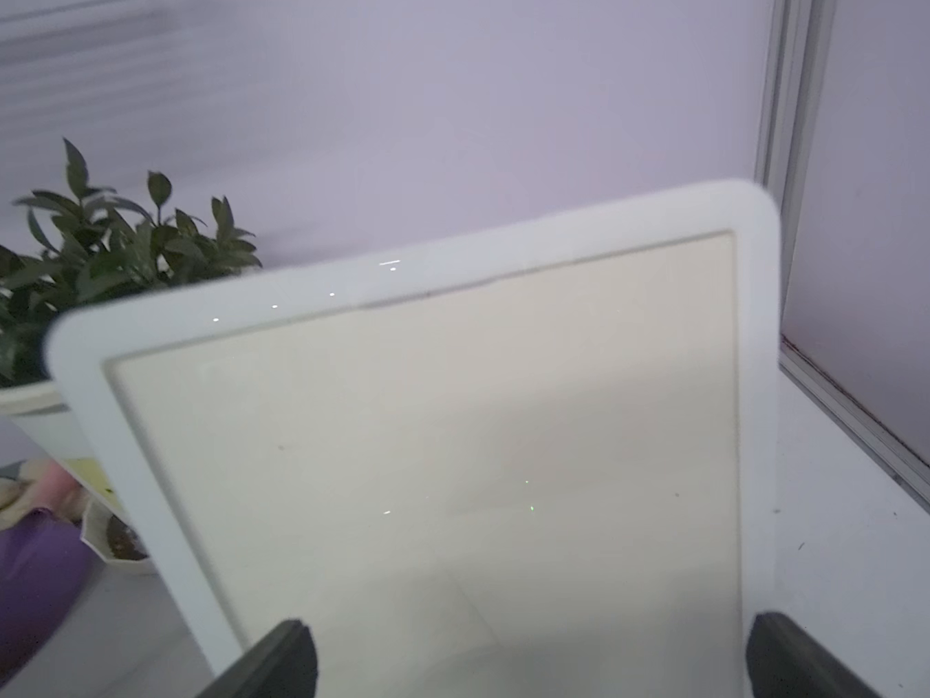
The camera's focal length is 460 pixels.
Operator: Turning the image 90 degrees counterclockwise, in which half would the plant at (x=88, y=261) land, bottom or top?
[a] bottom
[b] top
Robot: a
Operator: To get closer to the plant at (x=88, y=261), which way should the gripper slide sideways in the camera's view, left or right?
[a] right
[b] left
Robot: b
